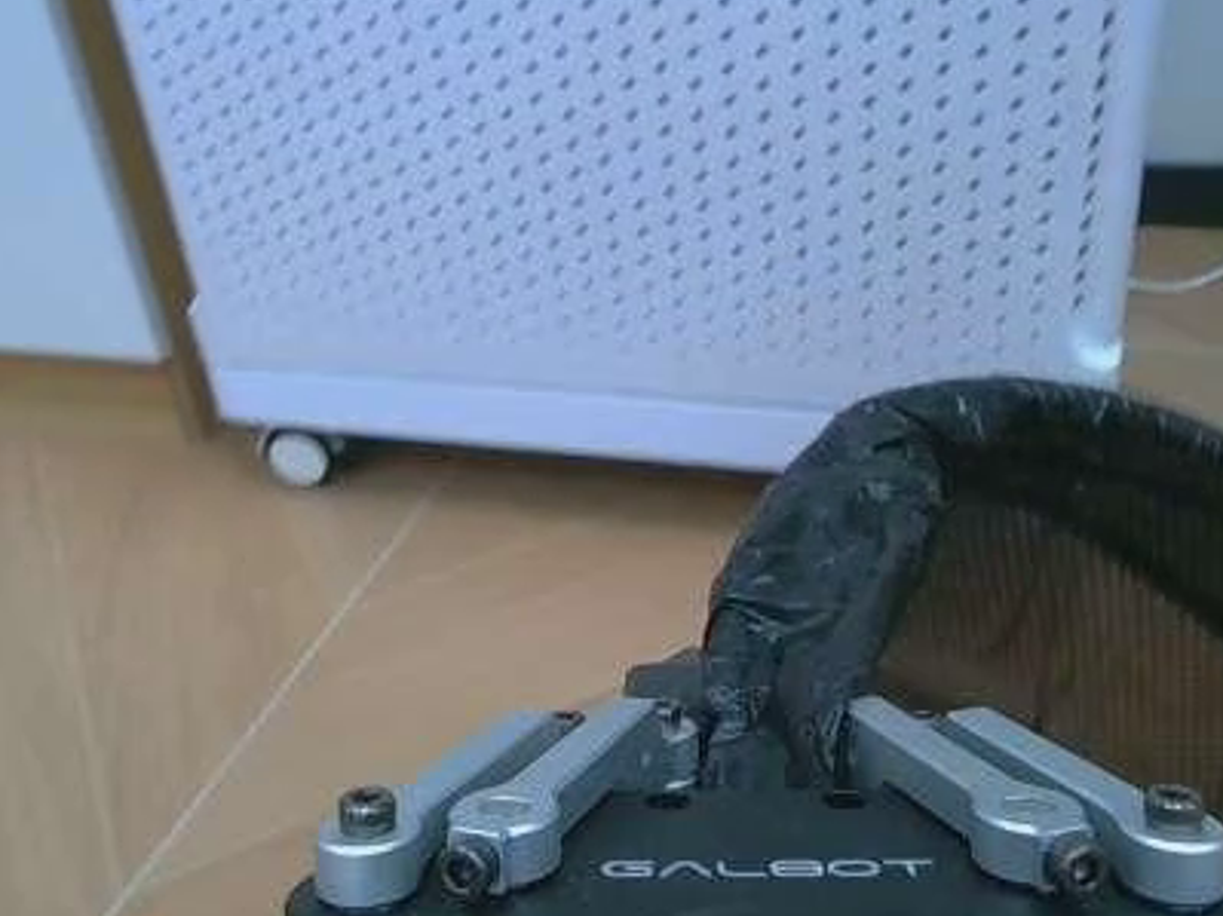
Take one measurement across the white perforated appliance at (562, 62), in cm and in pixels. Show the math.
True span ≈ 54.2 cm
Opposite edges: (133, 62), (1150, 62)
Apparent span = 1150 - 133 = 1017 px
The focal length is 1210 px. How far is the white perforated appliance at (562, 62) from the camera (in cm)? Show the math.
Distance = focal length · true span / apparent span = 1210 · 54.2 / 1017 = 64.5 cm
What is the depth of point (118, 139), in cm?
75.3
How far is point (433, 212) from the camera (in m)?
0.677
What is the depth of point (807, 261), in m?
0.630
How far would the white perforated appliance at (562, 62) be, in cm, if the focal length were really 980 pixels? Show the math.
Distance = focal length · true span / apparent span = 980 · 54.2 / 1017 = 52.2 cm
